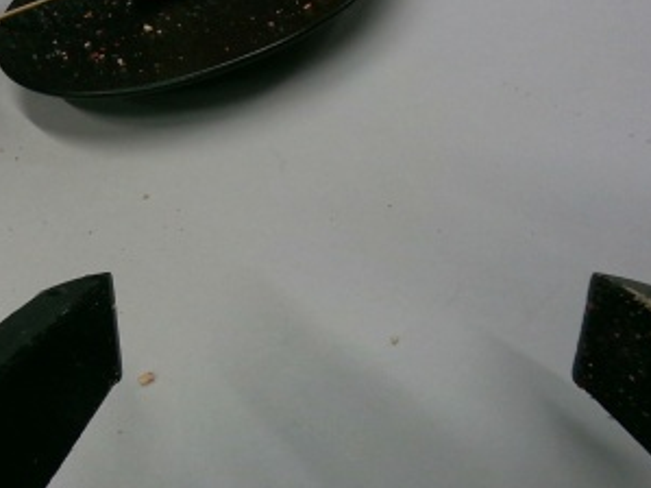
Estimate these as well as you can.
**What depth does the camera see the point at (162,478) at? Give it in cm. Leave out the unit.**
11

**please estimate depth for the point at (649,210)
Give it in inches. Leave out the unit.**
5

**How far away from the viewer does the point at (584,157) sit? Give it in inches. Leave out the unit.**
6

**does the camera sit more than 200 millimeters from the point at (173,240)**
No

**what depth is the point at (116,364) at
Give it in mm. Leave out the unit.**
84

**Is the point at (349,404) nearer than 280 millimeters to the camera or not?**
Yes

